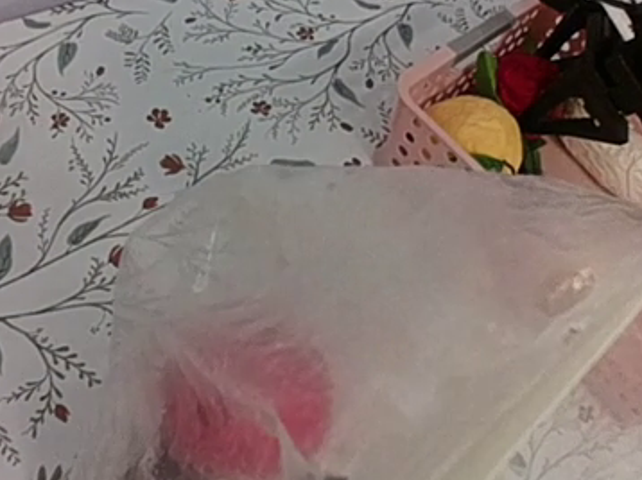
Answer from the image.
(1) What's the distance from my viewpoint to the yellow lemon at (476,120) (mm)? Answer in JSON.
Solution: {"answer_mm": 380}
